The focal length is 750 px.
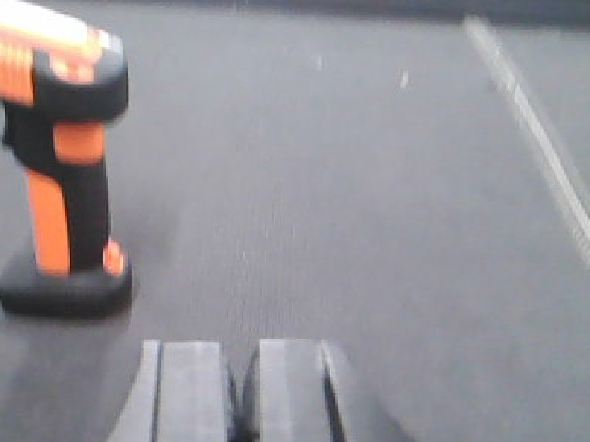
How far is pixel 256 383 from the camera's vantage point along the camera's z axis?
0.333ft

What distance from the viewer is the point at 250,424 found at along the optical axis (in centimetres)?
9.5

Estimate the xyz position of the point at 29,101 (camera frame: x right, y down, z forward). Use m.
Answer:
(-0.128, -0.058, 0.355)

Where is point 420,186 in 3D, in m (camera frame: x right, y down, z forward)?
(0.099, -0.028, 0.611)

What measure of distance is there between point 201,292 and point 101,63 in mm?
167

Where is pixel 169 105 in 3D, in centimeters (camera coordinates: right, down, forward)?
(-11.9, -10.9, 70.1)

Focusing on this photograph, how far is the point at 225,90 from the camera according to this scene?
0.74 m

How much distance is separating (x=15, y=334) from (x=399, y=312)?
0.23 meters

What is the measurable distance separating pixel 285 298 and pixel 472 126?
0.32 metres

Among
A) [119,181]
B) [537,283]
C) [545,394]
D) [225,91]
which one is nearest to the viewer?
[545,394]

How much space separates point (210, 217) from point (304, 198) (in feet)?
0.26

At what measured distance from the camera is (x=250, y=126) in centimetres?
67.9

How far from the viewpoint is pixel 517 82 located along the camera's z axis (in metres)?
0.81

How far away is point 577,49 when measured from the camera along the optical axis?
900 mm

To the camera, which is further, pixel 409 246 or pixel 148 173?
pixel 148 173

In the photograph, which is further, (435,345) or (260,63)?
(260,63)

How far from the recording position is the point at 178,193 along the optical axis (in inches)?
22.55

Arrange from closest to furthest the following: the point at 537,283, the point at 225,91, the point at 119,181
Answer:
the point at 537,283 < the point at 119,181 < the point at 225,91

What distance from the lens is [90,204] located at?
0.41 metres

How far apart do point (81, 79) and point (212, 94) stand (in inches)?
14.85

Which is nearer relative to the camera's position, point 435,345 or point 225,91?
point 435,345

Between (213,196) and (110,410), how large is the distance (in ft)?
0.73

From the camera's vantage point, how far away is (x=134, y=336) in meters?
0.43
